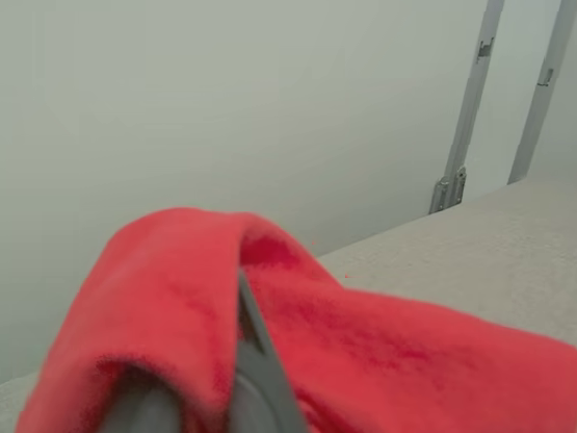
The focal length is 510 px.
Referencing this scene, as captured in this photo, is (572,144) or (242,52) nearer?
(242,52)

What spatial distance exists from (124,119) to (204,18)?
15.8 centimetres

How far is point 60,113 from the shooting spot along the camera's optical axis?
1.764ft

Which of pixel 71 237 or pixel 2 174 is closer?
pixel 2 174

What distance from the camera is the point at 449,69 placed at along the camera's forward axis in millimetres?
1073

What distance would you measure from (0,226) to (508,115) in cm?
105.8

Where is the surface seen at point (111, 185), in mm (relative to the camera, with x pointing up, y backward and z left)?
(40, -618, 223)

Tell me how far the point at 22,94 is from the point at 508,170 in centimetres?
106.9

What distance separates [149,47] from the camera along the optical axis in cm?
58.6

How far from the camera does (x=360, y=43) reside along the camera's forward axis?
0.851 meters

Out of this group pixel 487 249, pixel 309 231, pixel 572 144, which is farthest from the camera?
pixel 572 144

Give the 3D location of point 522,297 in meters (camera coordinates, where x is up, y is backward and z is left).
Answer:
(-0.070, -0.464, -0.198)

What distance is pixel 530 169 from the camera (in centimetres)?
117.9

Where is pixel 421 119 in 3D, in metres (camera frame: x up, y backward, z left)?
(0.193, -1.075, -0.258)

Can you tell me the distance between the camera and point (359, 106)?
2.995ft

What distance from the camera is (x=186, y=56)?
627 mm

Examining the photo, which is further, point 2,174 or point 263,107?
point 263,107

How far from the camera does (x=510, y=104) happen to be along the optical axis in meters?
1.183

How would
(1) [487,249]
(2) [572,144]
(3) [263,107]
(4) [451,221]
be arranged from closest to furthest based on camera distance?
(1) [487,249]
(4) [451,221]
(3) [263,107]
(2) [572,144]

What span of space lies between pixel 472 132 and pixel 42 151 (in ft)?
3.265

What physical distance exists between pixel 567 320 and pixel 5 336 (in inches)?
23.59

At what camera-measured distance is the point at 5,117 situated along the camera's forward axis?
0.495m

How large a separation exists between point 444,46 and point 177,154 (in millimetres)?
605
